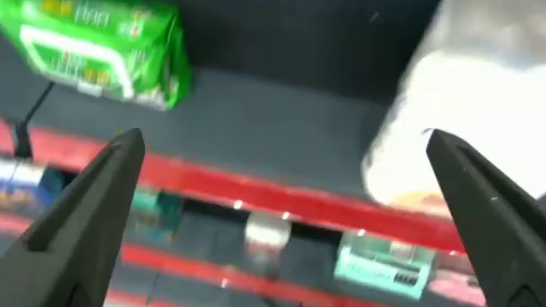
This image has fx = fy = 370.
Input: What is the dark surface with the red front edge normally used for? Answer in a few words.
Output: Holding items on display
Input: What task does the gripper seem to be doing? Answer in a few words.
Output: Picking or placing shelf items
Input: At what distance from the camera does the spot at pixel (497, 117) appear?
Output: 25.1 cm
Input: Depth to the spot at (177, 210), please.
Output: 71.1 cm
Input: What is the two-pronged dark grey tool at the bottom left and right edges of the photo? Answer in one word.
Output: Gripper
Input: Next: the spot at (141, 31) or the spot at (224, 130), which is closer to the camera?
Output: the spot at (141, 31)
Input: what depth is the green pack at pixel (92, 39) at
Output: 34.8 cm
